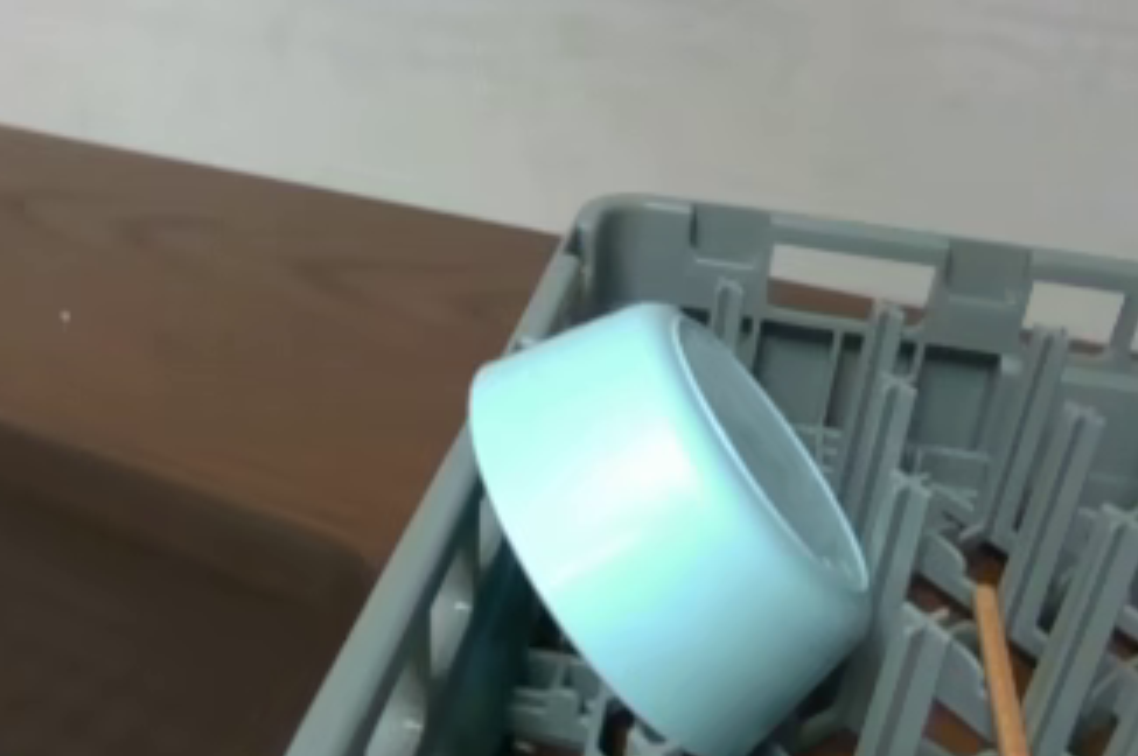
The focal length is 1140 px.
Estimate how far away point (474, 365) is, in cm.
51.5
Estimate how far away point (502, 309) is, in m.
0.57
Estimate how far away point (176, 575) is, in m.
0.37
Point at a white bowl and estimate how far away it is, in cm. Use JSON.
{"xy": [670, 530], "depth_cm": 23.9}
